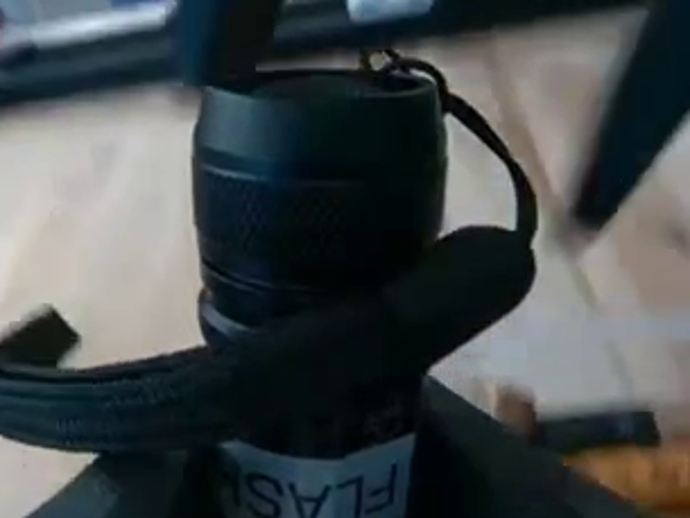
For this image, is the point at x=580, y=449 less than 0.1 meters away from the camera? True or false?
false
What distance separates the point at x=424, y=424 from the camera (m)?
~0.09 meters
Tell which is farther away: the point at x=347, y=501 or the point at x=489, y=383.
the point at x=489, y=383
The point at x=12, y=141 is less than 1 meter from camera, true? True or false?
true
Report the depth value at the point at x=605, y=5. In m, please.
~0.47 meters
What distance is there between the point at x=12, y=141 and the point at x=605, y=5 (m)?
~0.38 meters
